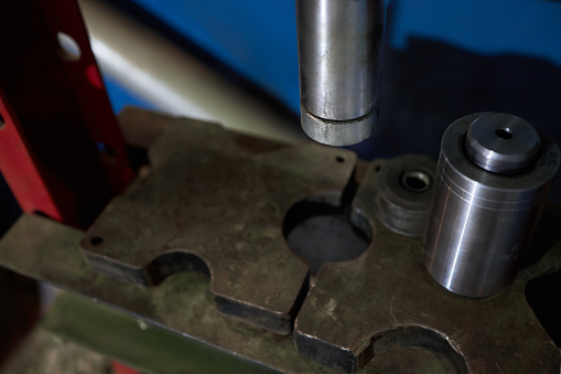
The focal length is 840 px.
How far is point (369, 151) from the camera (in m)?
0.65
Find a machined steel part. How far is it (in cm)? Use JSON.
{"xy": [218, 220], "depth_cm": 49.4}
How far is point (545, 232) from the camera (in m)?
0.48
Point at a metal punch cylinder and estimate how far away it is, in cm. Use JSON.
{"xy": [486, 201], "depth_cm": 40.0}
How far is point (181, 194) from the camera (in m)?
0.51
